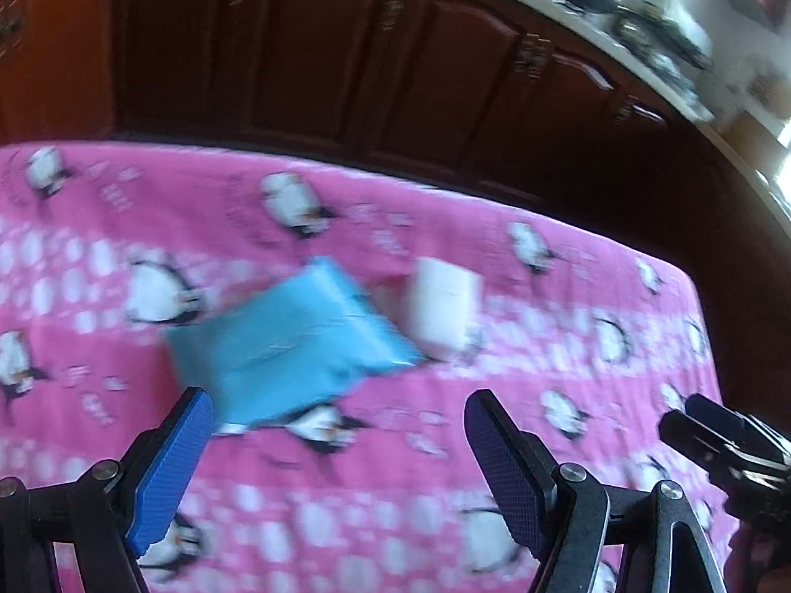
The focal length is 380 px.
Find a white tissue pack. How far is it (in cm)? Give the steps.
Pixel: (443, 304)
Edge pixels: (438, 360), (442, 260)
Apparent size = √((442 − 438)² + (360 − 260)²) = 100 px
Physical size ≈ 6.6 cm
Depth = focal length × physical size ÷ apparent size = 380 × 6.6 ÷ 100 = 25.1 cm
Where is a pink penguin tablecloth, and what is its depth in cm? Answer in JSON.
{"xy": [53, 279], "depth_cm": 20.3}
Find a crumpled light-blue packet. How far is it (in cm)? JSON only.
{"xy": [288, 341], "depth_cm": 19.0}
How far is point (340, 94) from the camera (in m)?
0.991
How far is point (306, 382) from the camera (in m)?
0.188
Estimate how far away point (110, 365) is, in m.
0.195
